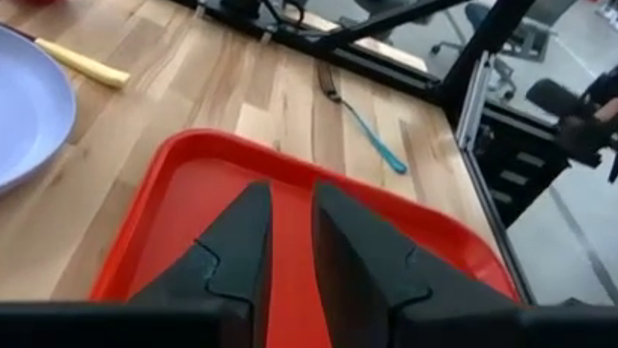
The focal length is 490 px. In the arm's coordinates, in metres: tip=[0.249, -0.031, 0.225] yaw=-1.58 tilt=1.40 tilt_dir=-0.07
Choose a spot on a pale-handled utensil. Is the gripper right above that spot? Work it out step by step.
Pale-handled utensil: at (109, 76)
Spot straight below the gripper: below the image
Offset right in the image ≈ -0.101 m
Offset up in the image ≈ 0.384 m
Image right, in the arm's axes = (cos(yaw), sin(yaw)) = (cos(-1.58), sin(-1.58)) = (-0.009, -1.000)
Image up, in the arm's axes = (-sin(yaw), cos(yaw)) = (1.000, -0.009)
Move = offset right × image right + offset up × image up = -0.101 × (-0.009, -1.000) + 0.384 × (1.000, -0.009) = (0.385, 0.098) m
Target = tip + move = (0.249, -0.031) + (0.385, 0.098) = (0.634, 0.067) m
Length of the move = √(0.385² + 0.098²) = 0.397 m
Lined up (within 0.02 m)? 0.397 ≥ 0.02, so no
